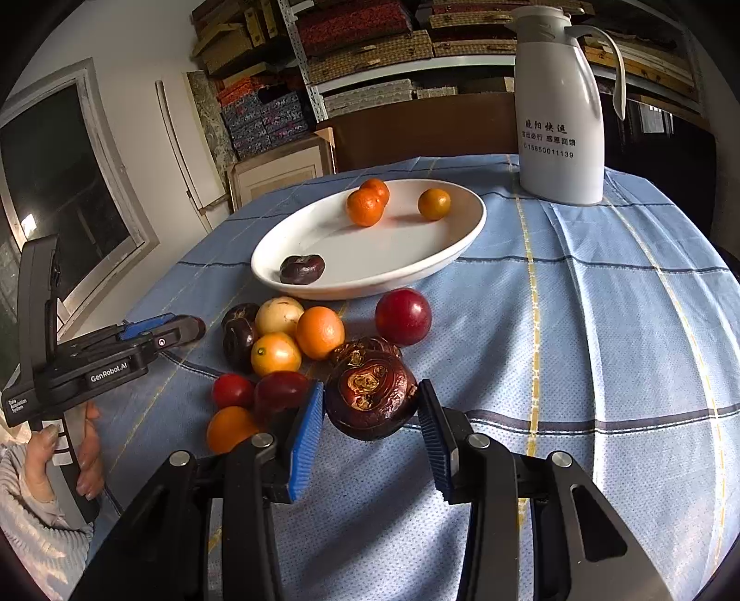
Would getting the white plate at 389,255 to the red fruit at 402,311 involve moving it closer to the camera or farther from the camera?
closer

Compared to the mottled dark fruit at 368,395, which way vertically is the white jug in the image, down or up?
up

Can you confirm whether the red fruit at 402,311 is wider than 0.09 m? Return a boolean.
false

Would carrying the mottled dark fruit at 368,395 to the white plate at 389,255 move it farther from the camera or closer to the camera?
farther

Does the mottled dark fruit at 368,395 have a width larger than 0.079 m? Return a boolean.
false

